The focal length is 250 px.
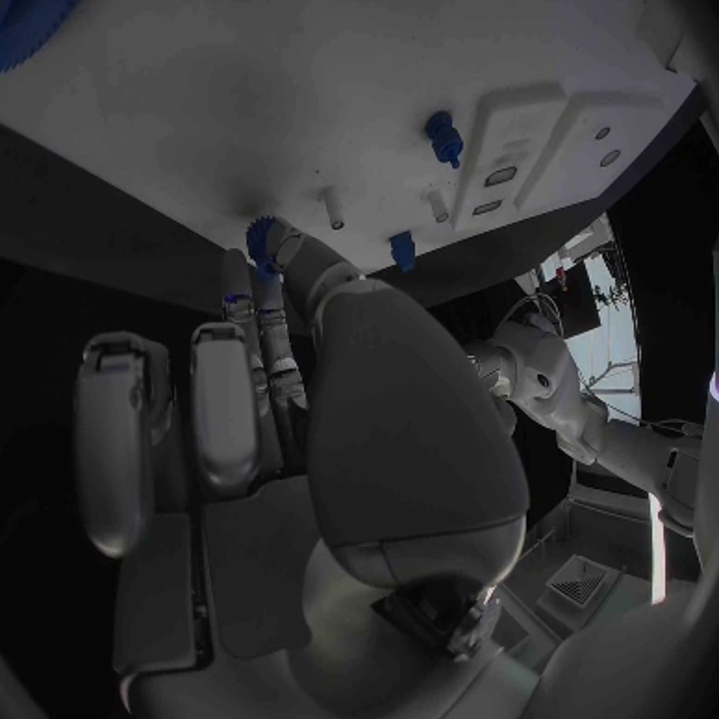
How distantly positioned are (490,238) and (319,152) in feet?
0.786

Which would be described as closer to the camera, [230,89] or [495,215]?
[230,89]

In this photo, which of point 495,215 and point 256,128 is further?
point 495,215

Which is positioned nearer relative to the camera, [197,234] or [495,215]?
[197,234]

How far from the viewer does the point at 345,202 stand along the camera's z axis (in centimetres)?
13.7

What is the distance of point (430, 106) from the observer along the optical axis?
0.278 ft

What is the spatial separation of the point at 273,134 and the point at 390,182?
0.073 meters

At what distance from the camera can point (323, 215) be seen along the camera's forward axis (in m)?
0.143

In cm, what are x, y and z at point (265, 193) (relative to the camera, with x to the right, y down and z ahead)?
(-4.6, -6.6, 10.8)

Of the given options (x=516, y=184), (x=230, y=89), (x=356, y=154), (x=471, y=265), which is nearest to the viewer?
(x=230, y=89)

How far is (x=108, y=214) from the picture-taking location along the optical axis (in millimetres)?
71

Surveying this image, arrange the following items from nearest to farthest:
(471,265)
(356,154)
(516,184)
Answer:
1. (356,154)
2. (516,184)
3. (471,265)

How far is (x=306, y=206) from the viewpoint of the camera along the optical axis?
129mm

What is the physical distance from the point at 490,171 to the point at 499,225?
0.116 m

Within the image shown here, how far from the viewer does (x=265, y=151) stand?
0.084 m

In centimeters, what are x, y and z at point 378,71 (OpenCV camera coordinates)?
(1.0, -8.1, 6.5)

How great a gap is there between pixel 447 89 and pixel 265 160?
0.083m

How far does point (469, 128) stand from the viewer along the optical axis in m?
0.099

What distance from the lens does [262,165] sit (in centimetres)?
9.1

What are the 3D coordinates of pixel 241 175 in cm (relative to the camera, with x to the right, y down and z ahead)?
(-5.1, -6.6, 9.1)

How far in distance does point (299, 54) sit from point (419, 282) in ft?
1.050

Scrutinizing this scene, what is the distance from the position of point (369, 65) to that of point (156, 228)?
0.121 m

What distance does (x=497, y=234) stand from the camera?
0.253 meters
